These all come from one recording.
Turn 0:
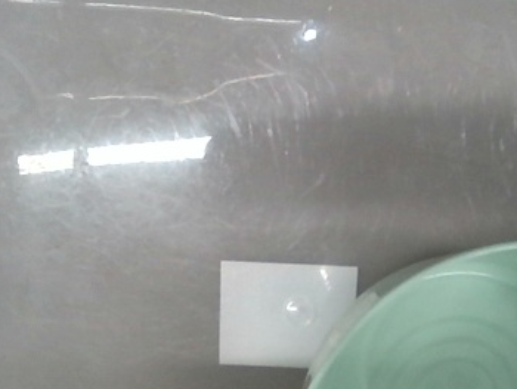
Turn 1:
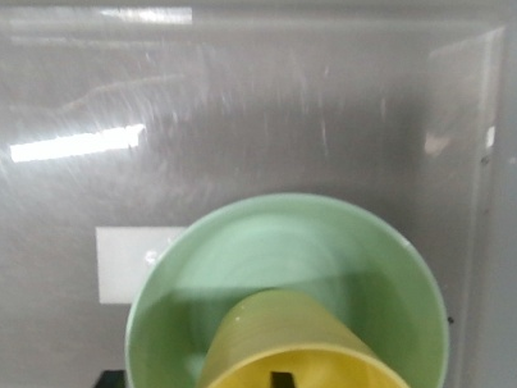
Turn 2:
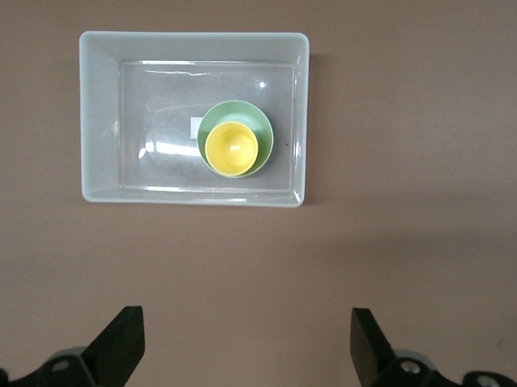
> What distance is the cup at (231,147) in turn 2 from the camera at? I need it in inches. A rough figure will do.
21 inches or so.
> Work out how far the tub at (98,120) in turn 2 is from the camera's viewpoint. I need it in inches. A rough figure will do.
Around 21 inches.
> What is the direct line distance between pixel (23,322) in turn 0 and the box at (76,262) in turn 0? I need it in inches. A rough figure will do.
Just about 1 inch.
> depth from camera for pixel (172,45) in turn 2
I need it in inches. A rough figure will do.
21 inches, roughly.
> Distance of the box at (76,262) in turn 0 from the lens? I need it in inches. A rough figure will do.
Around 8 inches.
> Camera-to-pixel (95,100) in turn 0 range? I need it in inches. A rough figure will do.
The depth is 8 inches.
